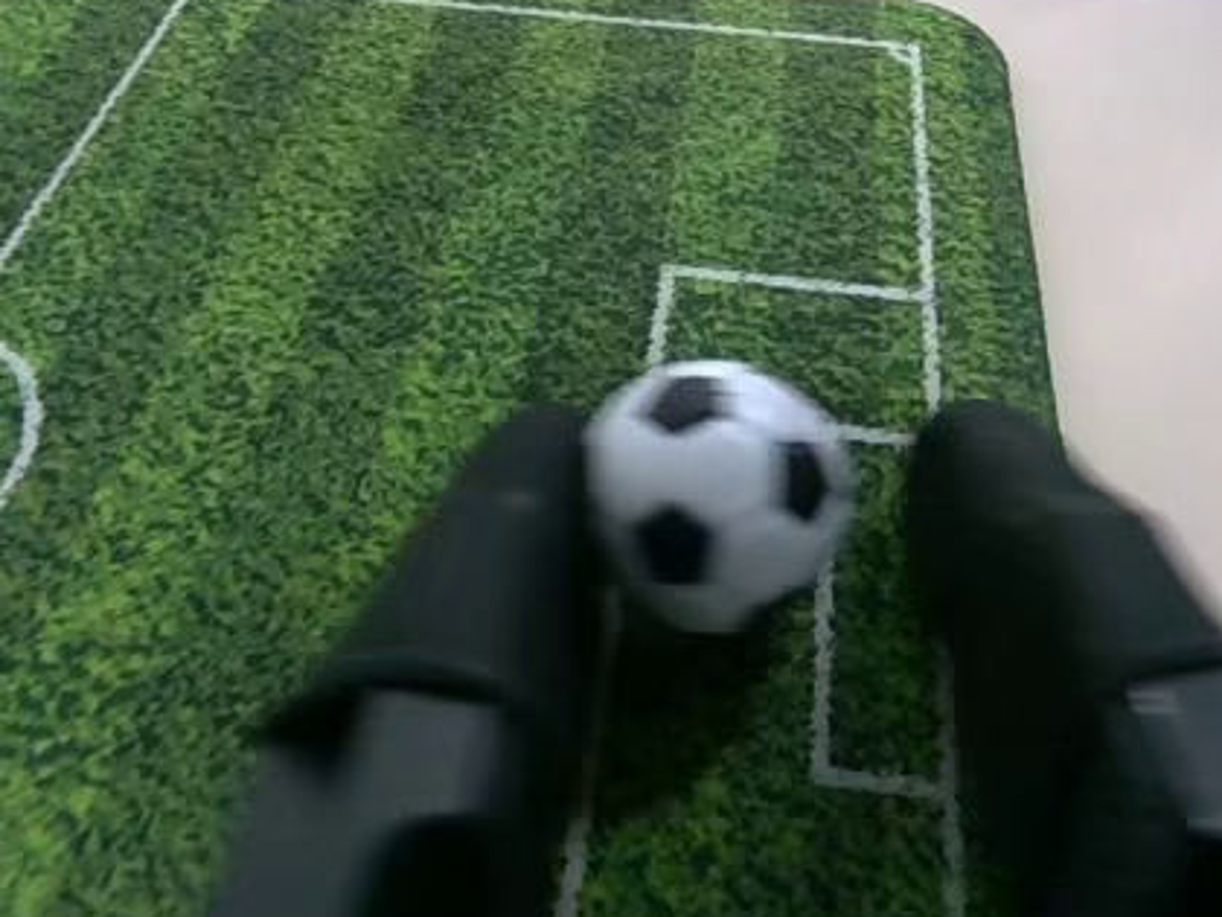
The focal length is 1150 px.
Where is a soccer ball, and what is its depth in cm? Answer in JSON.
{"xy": [723, 478], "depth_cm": 8.1}
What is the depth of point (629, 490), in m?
0.083
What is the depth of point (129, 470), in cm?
11.6
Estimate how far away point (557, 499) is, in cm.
8.0
